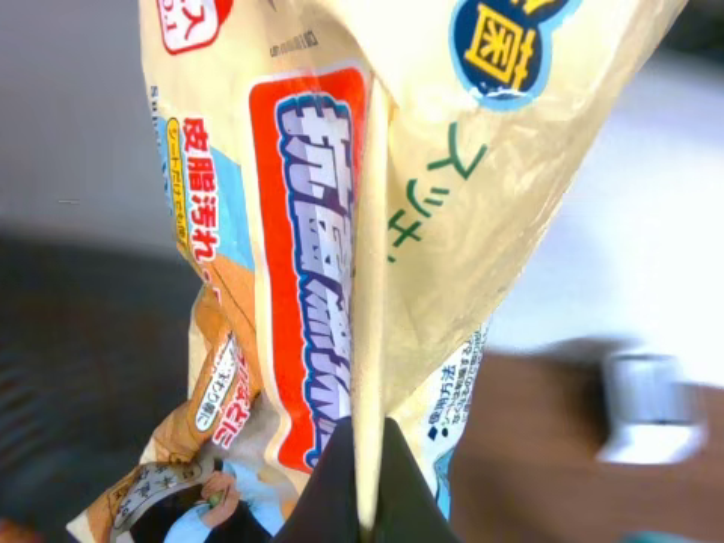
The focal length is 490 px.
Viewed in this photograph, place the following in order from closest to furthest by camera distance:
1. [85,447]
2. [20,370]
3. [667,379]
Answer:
[20,370], [85,447], [667,379]

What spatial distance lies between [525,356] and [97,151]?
1.914 feet

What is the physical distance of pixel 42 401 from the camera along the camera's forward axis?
1.298 ft

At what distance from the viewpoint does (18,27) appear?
0.41 meters

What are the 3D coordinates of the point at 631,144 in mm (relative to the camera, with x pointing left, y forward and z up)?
(-245, 437, 116)

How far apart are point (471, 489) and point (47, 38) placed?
60.0cm

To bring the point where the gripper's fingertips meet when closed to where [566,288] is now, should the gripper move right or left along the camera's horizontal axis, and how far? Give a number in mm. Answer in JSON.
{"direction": "right", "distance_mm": 247}

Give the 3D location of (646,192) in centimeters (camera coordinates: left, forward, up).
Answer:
(-28.1, 47.6, 7.8)

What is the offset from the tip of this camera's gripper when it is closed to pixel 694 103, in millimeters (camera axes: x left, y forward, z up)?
(-283, 314, 178)

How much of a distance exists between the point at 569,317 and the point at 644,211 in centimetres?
18.2

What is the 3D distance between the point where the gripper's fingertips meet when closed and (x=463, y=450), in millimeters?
522

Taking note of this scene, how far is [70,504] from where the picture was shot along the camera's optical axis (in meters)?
0.42

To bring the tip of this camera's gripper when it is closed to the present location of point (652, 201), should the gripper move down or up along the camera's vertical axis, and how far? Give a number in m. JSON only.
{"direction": "up", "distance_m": 0.104}

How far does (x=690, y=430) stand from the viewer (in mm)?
579

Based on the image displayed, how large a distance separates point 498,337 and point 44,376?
51.9 cm

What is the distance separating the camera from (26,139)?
487mm

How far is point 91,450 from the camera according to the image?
448mm

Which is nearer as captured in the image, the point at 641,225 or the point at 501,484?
the point at 641,225

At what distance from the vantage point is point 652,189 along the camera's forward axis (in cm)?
47.2

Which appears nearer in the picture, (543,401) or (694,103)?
(694,103)

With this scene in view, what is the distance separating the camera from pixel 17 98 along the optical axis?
456 mm

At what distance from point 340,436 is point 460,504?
1.675 ft

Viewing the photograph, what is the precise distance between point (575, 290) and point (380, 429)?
0.58 m

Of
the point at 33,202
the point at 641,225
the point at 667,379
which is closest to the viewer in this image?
the point at 641,225

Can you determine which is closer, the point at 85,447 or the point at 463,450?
the point at 85,447

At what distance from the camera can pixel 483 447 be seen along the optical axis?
57.9 centimetres

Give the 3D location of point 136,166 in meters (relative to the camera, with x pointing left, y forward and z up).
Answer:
(0.231, 0.505, 0.108)
